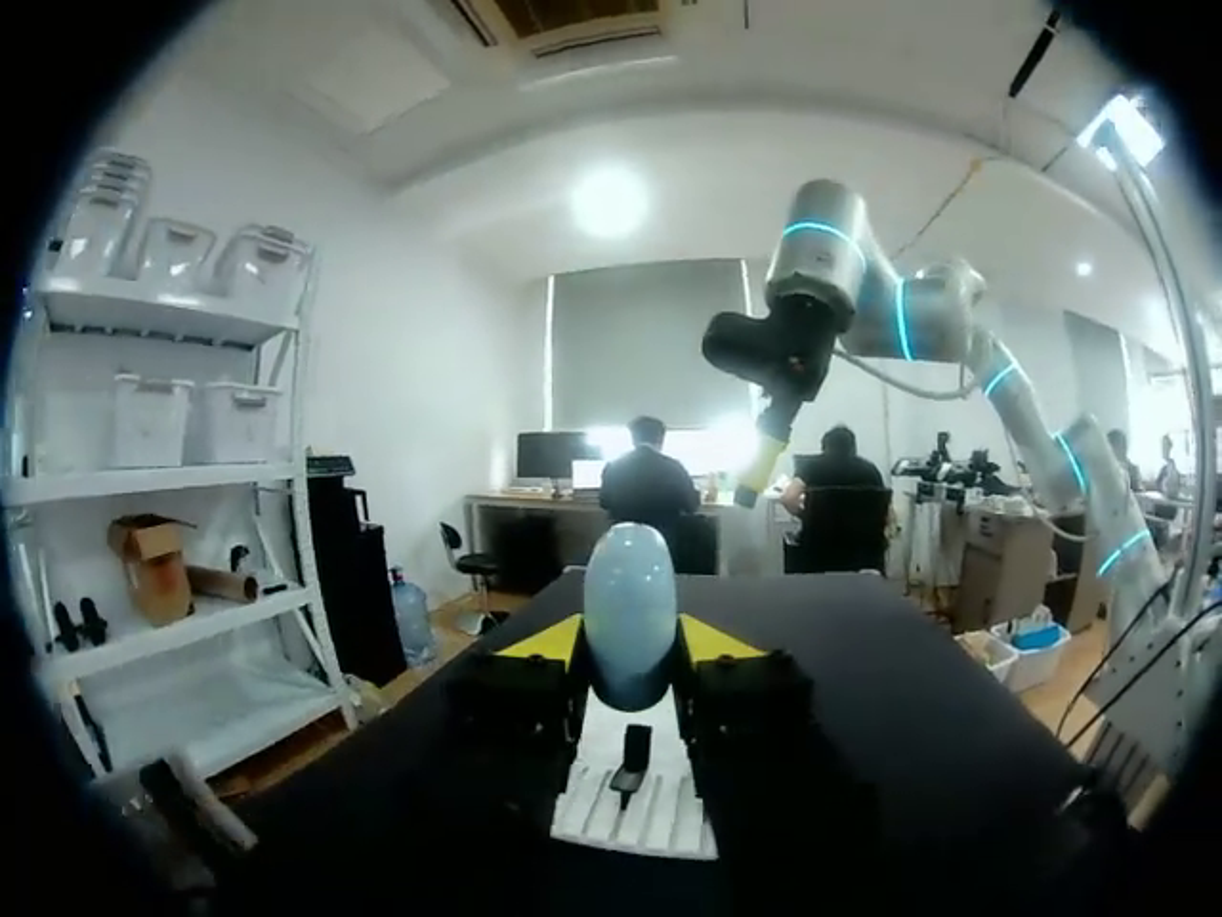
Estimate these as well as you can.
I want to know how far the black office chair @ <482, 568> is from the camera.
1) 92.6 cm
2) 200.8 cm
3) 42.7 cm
2)
